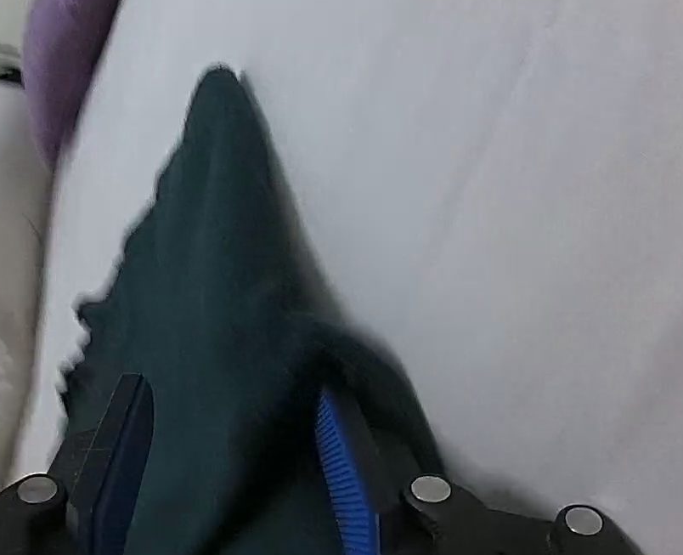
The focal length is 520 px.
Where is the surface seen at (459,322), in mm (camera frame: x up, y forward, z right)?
(-10, 112, 26)

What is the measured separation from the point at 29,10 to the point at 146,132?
0.528m

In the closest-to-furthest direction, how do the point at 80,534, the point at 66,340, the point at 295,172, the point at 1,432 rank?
the point at 80,534 → the point at 295,172 → the point at 66,340 → the point at 1,432

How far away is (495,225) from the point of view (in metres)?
0.107

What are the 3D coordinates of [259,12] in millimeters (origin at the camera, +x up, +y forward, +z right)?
(118, 211, -32)

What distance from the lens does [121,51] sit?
1.587 feet

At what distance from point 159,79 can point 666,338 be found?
1.139 feet

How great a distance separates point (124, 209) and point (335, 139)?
256 millimetres

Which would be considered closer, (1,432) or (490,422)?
(490,422)

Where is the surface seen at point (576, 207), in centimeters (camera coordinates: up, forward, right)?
(1.2, 9.2, 4.5)

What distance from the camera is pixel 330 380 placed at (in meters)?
0.126

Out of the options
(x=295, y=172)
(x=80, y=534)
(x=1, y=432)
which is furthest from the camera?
(x=1, y=432)

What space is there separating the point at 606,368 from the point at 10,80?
4.367 ft

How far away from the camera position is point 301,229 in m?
0.166

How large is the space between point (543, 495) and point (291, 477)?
74 mm

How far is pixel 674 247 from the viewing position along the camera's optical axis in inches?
2.93

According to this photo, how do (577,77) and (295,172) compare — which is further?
(295,172)

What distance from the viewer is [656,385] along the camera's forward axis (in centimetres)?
7.3

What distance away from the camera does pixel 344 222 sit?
0.148 metres

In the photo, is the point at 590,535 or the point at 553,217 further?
the point at 553,217

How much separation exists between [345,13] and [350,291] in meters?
0.091

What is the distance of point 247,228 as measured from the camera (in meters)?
0.168

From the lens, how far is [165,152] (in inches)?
11.72
